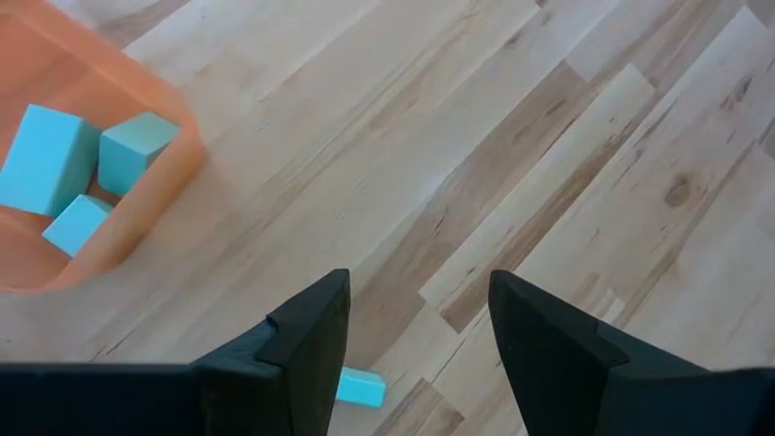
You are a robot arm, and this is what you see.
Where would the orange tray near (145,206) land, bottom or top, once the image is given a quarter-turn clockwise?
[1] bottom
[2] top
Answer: 2
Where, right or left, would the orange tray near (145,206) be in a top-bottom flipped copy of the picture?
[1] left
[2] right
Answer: 1
